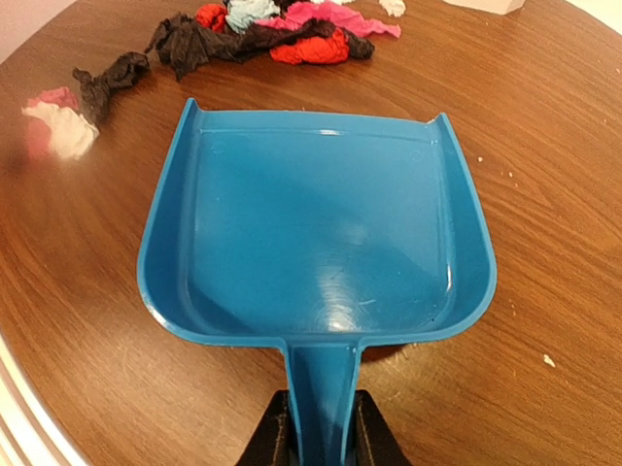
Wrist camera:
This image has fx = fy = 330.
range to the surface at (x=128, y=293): 15.7 centimeters
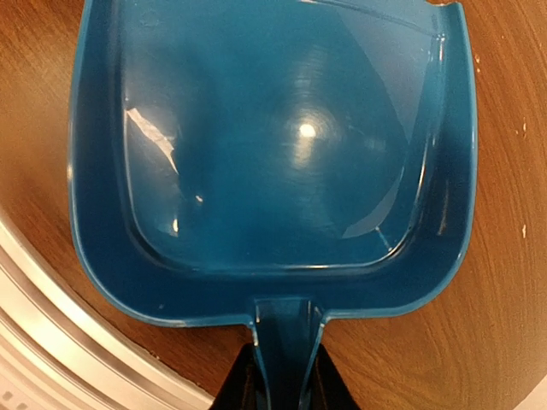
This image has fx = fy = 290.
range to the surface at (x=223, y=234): 9.0 centimeters
